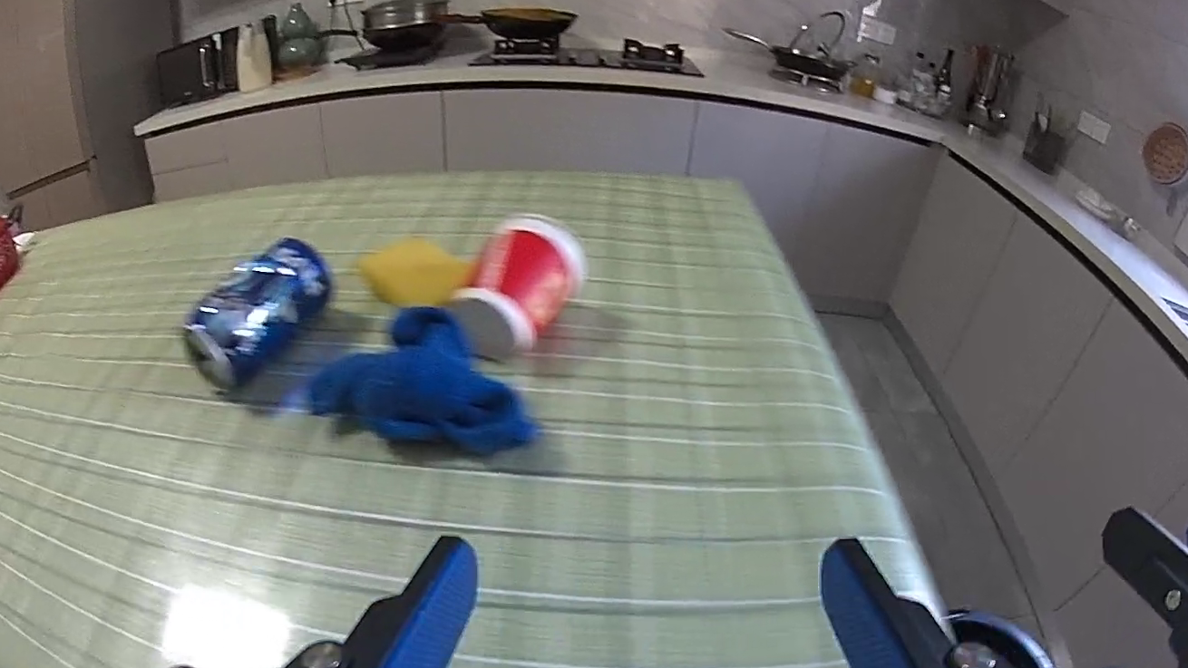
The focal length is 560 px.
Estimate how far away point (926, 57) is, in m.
1.753
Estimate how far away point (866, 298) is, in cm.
199.0
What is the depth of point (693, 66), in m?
1.587
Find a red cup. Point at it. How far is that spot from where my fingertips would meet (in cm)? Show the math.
Where the fingertips would meet: pixel (640, 545), depth: about 13.1 cm
Red cup: pixel (530, 266), depth: about 33.6 cm
Forward = object depth - fingertip depth = 33.6 - 13.1 = 20.5 cm
Right of the fingertips: about -6.9 cm
Down from the fingertips: about -11.8 cm
Straight-line distance = sqrt(forward^2 + right^2 + down^2) = sqrt(20.5^2 + (-6.9)^2 + (-11.8)^2) = 24.6 cm
